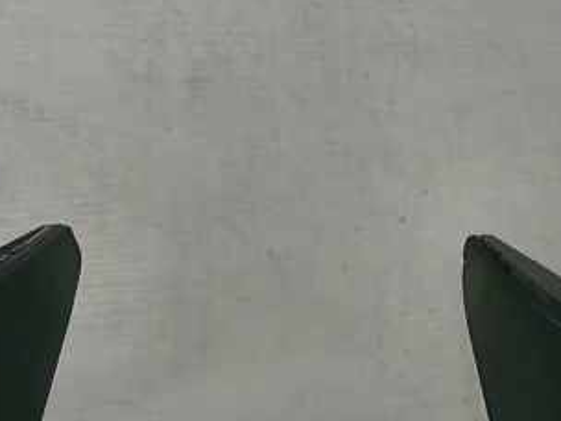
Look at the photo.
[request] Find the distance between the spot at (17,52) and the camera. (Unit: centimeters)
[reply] 31 cm.
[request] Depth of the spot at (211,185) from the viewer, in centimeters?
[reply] Maybe 33 cm.
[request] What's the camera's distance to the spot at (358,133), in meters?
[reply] That's 0.35 m.
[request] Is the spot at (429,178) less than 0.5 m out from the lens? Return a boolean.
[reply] true
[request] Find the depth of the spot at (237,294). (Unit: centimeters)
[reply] 32 cm or so.
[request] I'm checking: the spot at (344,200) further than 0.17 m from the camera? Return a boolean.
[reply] true
